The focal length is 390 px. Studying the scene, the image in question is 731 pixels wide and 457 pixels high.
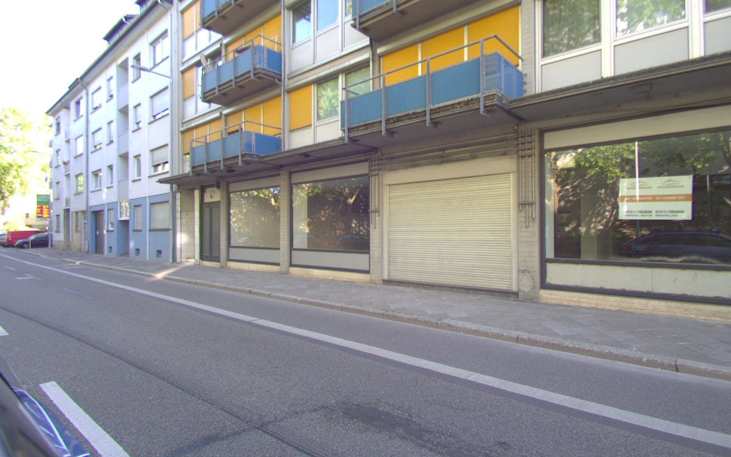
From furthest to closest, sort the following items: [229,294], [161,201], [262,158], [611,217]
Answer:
[161,201] > [611,217] > [262,158] > [229,294]

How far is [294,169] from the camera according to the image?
12.8 m

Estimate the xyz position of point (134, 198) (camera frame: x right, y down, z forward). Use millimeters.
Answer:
(-13134, -1661, 22344)

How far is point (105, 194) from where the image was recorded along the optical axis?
25896mm

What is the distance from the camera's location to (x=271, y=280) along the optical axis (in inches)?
468

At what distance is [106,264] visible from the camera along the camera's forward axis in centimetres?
2045

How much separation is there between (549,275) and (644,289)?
1530 mm

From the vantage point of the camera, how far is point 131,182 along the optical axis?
73.9 feet

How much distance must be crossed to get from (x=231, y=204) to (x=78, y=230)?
74.6 feet

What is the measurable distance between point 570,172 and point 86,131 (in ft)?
107

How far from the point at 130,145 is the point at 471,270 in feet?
72.1

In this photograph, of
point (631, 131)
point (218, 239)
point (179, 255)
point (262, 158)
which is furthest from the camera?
point (179, 255)

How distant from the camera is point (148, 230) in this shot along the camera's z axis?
21.0 metres

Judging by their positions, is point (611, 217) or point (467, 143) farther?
point (611, 217)

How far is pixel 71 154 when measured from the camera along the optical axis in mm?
31919

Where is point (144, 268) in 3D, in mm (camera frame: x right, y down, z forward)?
(-9846, 1716, 17509)

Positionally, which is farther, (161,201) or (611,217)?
(161,201)

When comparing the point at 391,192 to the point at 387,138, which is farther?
the point at 391,192

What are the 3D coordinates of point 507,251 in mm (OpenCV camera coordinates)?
(2981, 465, 8312)

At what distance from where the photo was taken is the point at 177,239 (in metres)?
18.5

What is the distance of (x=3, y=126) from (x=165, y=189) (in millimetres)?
83558

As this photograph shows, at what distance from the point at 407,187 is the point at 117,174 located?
2221cm

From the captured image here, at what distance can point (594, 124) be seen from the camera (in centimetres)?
725
